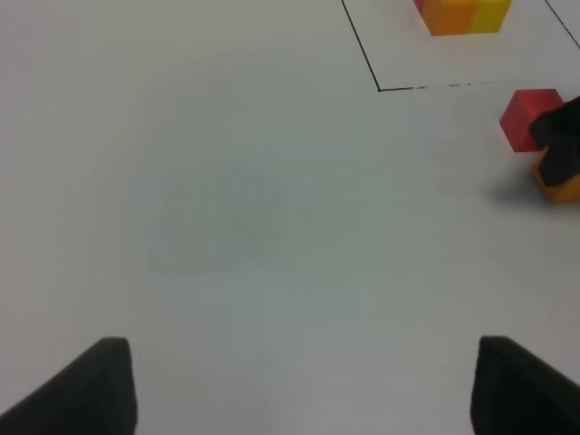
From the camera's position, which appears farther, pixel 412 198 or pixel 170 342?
pixel 412 198

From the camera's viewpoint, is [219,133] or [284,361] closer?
[284,361]

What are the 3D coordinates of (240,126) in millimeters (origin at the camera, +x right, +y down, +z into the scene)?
(-50, -86, 502)

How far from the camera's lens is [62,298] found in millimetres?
387

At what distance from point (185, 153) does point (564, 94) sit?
37.8cm

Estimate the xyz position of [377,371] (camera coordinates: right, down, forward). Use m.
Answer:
(0.055, 0.101, 0.370)

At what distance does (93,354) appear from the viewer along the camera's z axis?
0.357ft

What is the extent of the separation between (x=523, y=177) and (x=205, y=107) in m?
0.293

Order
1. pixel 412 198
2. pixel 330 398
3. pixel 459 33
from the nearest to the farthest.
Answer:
pixel 330 398 → pixel 412 198 → pixel 459 33

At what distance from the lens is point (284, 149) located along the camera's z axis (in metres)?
0.488

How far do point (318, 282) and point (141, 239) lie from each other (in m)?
0.139

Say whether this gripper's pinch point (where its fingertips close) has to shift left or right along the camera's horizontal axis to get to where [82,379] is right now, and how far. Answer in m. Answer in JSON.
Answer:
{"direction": "left", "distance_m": 0.041}

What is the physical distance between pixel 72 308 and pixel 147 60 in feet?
0.903

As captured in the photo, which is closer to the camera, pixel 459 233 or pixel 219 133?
pixel 459 233

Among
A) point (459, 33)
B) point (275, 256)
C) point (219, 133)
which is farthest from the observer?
point (459, 33)

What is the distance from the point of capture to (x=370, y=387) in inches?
14.29

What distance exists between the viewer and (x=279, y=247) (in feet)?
1.394

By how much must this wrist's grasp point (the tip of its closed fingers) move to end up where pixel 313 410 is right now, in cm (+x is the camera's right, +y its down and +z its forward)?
(0.8, 9.1, 22.7)

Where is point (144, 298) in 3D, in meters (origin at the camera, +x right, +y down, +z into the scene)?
(-0.107, 0.055, 0.391)

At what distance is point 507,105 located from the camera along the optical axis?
50.7 cm

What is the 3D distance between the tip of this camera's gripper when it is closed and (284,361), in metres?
0.254

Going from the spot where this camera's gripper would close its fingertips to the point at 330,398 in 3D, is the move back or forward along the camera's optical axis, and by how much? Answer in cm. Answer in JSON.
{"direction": "forward", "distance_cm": 23.3}

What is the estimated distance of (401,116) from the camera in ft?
1.717

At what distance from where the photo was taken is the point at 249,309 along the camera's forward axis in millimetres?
392

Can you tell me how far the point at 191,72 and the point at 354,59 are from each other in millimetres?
167

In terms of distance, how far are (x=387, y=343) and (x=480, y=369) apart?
26.9 centimetres

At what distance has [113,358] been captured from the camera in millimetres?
108
